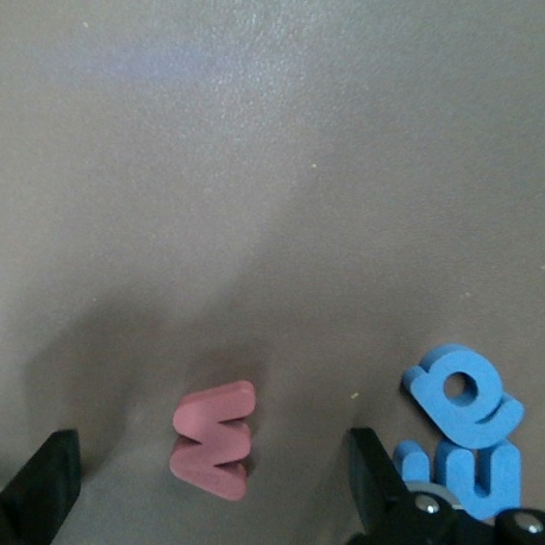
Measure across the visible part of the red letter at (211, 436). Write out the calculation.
Physical size ~ 3.3 cm
Endpoints: (207, 491), (216, 386)
Apparent size = sqrt((216 - 207)**2 + (491 - 386)**2) = 105 px
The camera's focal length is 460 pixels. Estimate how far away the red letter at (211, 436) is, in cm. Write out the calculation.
Depth = focal length * physical size / apparent size = 460 * 3.3 / 105 = 14.5 cm
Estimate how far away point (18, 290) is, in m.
0.139
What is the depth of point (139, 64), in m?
0.130
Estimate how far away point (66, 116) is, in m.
0.132
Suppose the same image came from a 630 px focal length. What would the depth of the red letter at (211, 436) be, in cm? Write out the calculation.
Depth = focal length * physical size / apparent size = 630 * 3.3 / 105 = 19.8 cm
